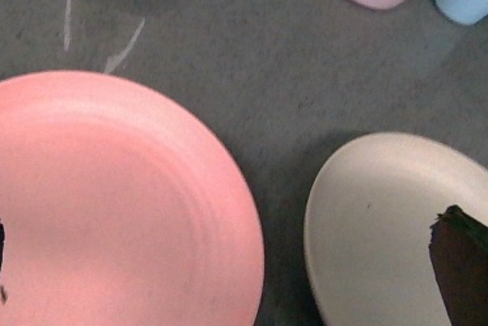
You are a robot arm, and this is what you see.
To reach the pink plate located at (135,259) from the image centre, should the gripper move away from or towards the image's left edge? towards
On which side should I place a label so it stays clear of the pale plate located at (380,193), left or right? left
